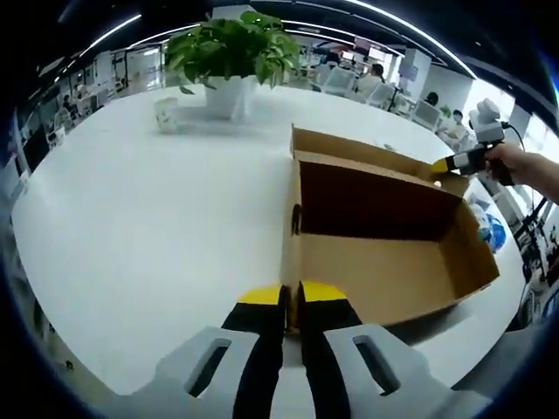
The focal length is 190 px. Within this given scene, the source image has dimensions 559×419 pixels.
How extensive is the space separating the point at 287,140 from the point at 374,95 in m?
2.67

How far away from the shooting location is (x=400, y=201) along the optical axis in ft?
0.67

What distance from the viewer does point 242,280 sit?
182mm

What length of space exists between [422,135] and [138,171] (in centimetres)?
114.9

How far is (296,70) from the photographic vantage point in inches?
17.11

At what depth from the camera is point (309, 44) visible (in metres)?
4.04

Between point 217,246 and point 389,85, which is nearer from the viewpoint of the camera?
point 217,246

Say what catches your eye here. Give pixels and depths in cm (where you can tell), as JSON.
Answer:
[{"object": "potted green plant", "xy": [229, 48]}, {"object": "blue soft packet", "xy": [491, 229]}, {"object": "open brown cardboard shoe box", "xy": [384, 271], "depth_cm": 19.2}, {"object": "white table", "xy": [131, 227], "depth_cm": 19.5}, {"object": "small white cup", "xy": [166, 113], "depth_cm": 34.9}]

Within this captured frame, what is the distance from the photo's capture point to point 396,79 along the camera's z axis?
265.7cm

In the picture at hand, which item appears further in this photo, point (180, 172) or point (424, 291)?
point (180, 172)

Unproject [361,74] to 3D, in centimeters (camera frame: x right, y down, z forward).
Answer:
(111.7, -194.3, 213.6)

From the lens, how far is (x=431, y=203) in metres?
0.21

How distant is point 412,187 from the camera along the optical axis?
19.1cm

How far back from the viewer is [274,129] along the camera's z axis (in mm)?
439

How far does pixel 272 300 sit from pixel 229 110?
1.587 feet

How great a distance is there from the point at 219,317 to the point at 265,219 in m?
0.14

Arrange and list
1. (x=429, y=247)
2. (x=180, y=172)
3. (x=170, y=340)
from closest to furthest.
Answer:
(x=170, y=340)
(x=429, y=247)
(x=180, y=172)

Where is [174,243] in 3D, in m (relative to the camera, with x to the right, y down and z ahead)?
(-0.140, 0.050, 0.196)
